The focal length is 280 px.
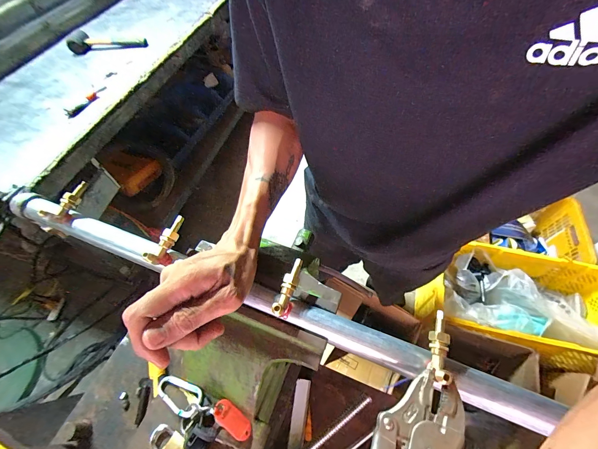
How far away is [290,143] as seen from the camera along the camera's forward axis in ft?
1.228

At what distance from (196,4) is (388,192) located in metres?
1.583

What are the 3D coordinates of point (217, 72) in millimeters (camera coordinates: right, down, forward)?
(-511, -954, 1743)

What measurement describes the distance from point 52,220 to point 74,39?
126.9 cm

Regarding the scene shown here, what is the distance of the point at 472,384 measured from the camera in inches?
10.14

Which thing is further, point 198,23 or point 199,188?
point 199,188

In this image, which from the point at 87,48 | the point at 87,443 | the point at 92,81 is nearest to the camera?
the point at 87,443

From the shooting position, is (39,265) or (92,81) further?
(39,265)

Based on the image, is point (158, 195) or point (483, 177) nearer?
point (483, 177)

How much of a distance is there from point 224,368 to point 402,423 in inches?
7.03

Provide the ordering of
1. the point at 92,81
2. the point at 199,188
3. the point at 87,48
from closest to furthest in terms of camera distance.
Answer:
the point at 92,81 → the point at 87,48 → the point at 199,188

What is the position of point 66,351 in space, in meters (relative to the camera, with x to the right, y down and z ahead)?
(-0.981, 0.537, 1.171)

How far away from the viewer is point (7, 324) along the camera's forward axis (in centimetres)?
121.7

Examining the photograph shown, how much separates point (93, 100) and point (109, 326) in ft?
3.129

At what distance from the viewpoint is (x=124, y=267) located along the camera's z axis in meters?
1.135

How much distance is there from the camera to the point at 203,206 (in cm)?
160.2

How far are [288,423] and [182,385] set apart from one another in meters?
0.210

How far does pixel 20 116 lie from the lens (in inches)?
36.25

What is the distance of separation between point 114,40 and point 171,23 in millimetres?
256

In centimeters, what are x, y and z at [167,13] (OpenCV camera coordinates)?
(-61.9, -99.5, 130.7)

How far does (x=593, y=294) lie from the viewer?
3.353ft

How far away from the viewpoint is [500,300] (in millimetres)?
1095

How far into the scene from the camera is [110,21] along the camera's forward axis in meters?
1.235
